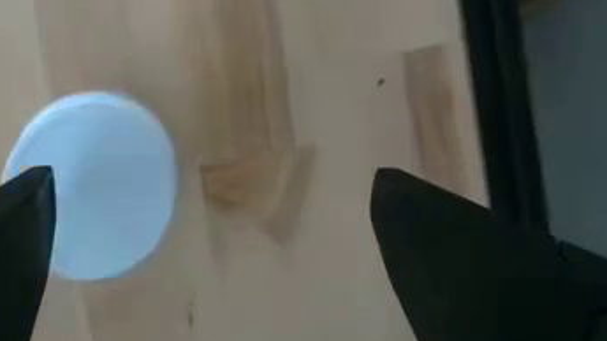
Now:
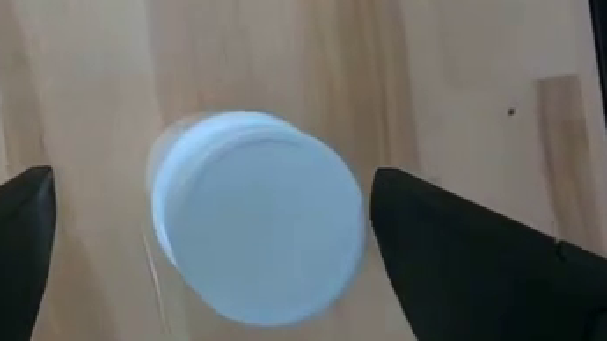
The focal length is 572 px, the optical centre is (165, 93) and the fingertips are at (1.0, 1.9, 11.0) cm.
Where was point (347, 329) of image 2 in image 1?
[230, 283]
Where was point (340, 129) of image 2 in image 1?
[217, 103]
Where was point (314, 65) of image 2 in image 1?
[193, 46]
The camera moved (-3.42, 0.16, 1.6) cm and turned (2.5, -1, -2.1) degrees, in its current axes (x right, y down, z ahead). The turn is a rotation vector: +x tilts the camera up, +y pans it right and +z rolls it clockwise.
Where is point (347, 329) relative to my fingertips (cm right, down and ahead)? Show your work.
In image 1: (230, 283)
Lens distortion: small
With the camera's turn undone = (230, 283) rotated by (-2.5, 1, 2.1) degrees = (234, 314)
Parallax in x = 234 - 347 = -113 px
Pixels from centre = 234 - 165 = 69 px
Depth = (focal length · move right - pixels from centre · move ahead) / parallax = (572 · (-3.42) - 69 · 1.6) / (-113) = (-1956.24 - 110.4) / (-113) = -2066.64 / (-113) = 18.3 cm
Right of the camera = (x - centre x) · depth / focal length = (347 - 165) · 18.3 / 572 = 5.8 cm
Down from the camera = (y - centre y) · depth / focal length = (329 - 93) · 18.3 / 572 = 7.6 cm
From the fingertips = (right, down, depth) - fingertips = (5.8, 7.6, 18.3) - (1.0, 1.9, 11.0) = (4.8, 5.7, 7.3) cm
Between the fingers? no
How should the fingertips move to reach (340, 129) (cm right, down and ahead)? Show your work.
In image 1: (217, 103)
Lens distortion: small
With the camera's turn undone = (217, 103) rotated by (-2.5, 1, 2.1) degrees = (226, 130)
Parallax in x = 226 - 340 = -114 px
Pixels from centre = 226 - 165 = 61 px
Depth = (focal length · move right - pixels from centre · move ahead) / parallax = (572 · (-3.42) - 61 · 1.6) / (-114) = (-1956.24 - 97.6) / (-114) = -2053.84 / (-114) = 18.0 cm
Right of the camera = (x - centre x) · depth / focal length = (340 - 165) · 18.0 / 572 = 5.5 cm
Down from the camera = (y - centre y) · depth / focal length = (129 - 93) · 18.0 / 572 = 1.1 cm
From the fingertips = (right, down, depth) - fingertips = (5.5, 1.1, 18.0) - (1.0, 1.9, 11.0) = (4.5, -0.8, 7.0) cm
Between the fingers? no
